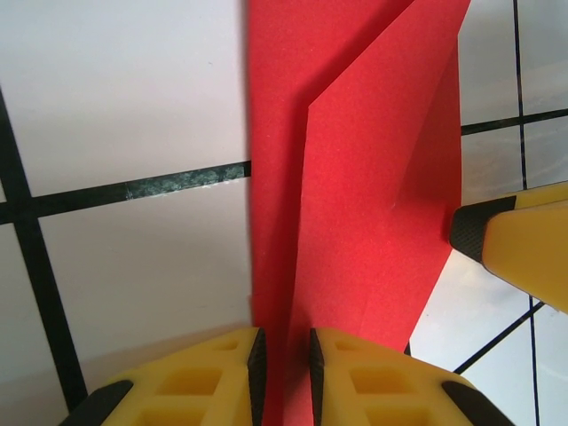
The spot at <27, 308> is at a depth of 7 centimeters.
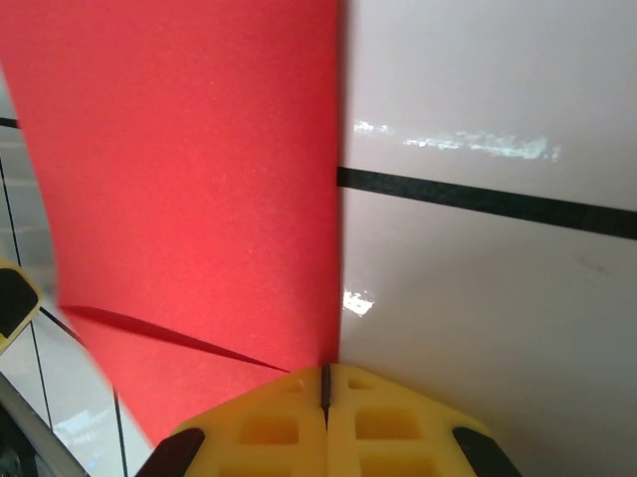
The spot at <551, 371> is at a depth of 6 centimeters.
